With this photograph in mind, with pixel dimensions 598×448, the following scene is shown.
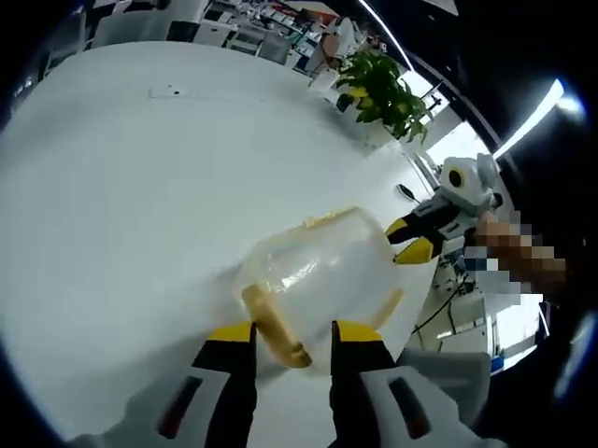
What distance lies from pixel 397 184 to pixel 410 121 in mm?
246

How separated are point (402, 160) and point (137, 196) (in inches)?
51.26

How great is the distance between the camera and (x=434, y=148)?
372.8 centimetres

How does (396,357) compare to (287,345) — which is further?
(396,357)

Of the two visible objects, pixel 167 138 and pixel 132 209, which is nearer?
pixel 132 209

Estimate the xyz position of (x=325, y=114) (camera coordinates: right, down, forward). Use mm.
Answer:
(104, -410, 604)

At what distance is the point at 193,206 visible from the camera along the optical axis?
189mm

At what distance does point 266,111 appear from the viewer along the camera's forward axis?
379 millimetres

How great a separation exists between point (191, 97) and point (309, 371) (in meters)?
0.46

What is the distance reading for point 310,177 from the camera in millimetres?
333

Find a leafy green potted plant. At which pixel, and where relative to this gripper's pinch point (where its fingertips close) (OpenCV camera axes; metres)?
(383, 89), offset (0.276, -0.494, 0.330)

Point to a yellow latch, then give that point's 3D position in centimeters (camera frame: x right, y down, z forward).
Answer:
(274,327), at (-1.2, 5.4, 10.2)

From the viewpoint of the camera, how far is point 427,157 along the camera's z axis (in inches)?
152.35

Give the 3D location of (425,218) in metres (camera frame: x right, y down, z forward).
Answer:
(0.180, -0.017, 0.232)

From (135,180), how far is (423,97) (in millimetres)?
2295

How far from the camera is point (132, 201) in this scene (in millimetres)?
148

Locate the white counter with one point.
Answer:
[121,205]

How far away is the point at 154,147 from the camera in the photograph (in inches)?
7.36

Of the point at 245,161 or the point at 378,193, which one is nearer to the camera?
the point at 245,161

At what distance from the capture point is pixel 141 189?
15.9 cm
